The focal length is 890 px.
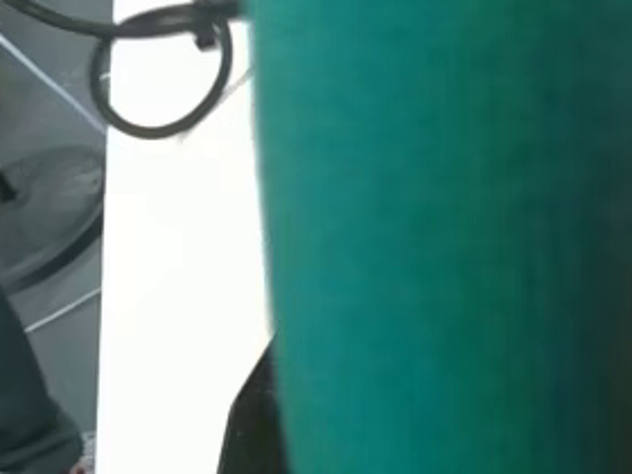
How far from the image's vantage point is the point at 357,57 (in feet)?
0.17

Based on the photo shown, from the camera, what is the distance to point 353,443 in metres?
0.06

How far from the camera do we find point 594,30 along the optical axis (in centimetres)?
5.1

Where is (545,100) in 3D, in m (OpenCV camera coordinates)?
(0.014, -0.008, 0.052)

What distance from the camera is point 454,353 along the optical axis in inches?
2.03

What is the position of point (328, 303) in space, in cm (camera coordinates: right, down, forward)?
(0.1, 0.4, 5.5)

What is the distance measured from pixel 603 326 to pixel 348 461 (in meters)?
0.02

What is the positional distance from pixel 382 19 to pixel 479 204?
0.040 feet

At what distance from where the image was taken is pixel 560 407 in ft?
0.17

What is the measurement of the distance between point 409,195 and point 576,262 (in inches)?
0.42

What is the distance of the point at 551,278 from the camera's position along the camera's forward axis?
5.1 centimetres

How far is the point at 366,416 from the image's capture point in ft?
0.18

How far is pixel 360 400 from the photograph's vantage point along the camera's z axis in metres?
0.06

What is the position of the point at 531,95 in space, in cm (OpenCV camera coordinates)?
(1.3, -0.8, 5.1)

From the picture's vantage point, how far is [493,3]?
5.1 cm
